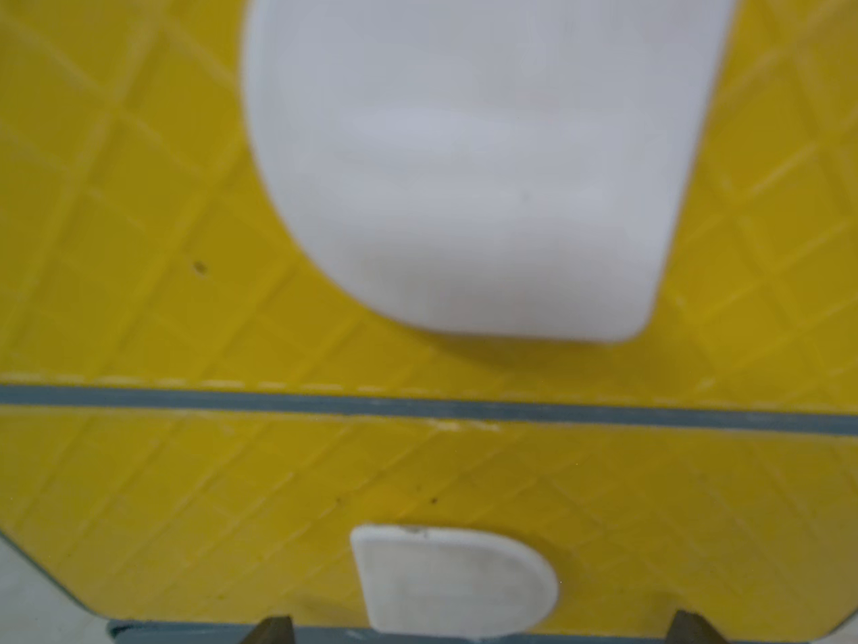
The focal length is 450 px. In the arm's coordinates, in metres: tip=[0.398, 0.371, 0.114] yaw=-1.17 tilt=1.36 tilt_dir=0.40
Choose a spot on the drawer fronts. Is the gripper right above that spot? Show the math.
Drawer fronts: at (56, 180)
Spot straight below the gripper: (488, 624)
Offset right in the image ≈ -0.053 m
Offset up in the image ≈ 0.009 m
Image right, in the arm's axes = (cos(yaw), sin(yaw)) = (cos(-1.17), sin(-1.17)) = (0.390, -0.921)
Image up, in the arm's axes = (-sin(yaw), cos(yaw)) = (0.921, 0.390)
Move = offset right × image right + offset up × image up = -0.053 × (0.390, -0.921) + 0.009 × (0.921, 0.390) = (-0.012, 0.052) m
Target = tip + move = (0.398, 0.371) + (-0.012, 0.052) = (0.386, 0.423) m
Distance to move = √((-0.012)² + 0.052²) = 0.053 m
Lined up (within 0.02 m)? 0.053 ≥ 0.02, so no
